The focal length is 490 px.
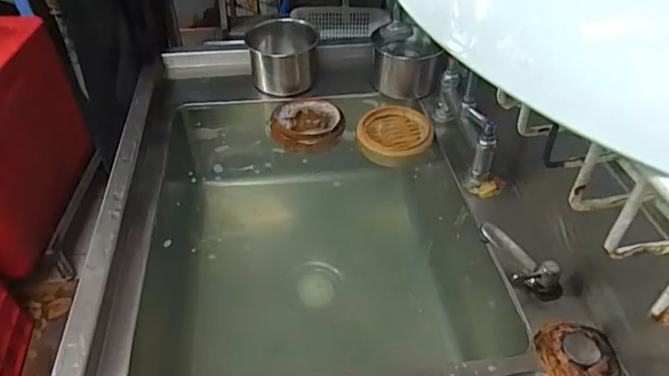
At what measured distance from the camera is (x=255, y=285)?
4.304 feet

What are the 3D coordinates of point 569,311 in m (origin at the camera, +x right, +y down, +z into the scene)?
(0.319, 0.168, 0.669)

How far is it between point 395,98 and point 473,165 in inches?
11.26

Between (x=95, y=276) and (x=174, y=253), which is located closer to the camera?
(x=95, y=276)

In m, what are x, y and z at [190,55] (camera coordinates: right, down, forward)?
(-0.345, -0.316, 1.148)

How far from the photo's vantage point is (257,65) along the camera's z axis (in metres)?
1.025

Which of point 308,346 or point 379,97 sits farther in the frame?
point 308,346

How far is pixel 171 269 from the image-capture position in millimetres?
1238

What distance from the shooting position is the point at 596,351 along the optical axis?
609 millimetres

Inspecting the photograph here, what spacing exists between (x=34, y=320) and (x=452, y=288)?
1.404 m

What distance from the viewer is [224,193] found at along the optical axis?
1.062m

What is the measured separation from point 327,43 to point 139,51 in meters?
0.580

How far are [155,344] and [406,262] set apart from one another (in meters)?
0.711

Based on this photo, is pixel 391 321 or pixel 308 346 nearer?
pixel 391 321

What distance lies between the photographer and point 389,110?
1013 mm

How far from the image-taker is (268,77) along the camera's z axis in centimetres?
104.4

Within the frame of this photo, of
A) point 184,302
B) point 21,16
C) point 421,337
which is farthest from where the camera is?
point 21,16

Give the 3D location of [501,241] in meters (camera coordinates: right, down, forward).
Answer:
(0.240, 0.078, 0.708)

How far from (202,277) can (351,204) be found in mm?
486

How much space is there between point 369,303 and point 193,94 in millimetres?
669

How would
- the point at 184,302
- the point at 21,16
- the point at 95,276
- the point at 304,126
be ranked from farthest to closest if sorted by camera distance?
the point at 21,16
the point at 184,302
the point at 304,126
the point at 95,276

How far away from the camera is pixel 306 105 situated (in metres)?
1.039

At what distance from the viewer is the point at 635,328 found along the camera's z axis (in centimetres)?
62.3
